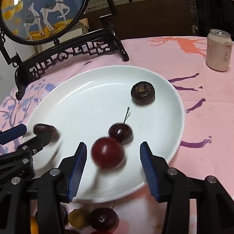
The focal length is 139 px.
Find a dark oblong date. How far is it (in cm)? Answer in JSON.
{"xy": [53, 131], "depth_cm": 20.7}
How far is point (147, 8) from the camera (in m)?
0.78
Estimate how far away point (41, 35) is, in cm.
34.1
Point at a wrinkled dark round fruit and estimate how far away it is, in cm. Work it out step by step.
Location: (143, 93)
Edge pixels: (130, 93), (155, 93)
Apparent span = 155 - 130 = 25 px
True span ≈ 4.0 cm
Depth = focal length · true span / apparent span = 139 · 4.0 / 25 = 22.2 cm
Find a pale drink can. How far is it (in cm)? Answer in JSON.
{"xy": [219, 50], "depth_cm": 21.3}
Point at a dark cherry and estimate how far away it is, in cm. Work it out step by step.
Location: (120, 133)
Edge pixels: (110, 125), (132, 139)
Apparent span = √((132 - 110)² + (139 - 125)²) = 26 px
True span ≈ 3.2 cm
Depth = focal length · true span / apparent span = 139 · 3.2 / 26 = 17.1 cm
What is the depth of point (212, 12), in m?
0.57
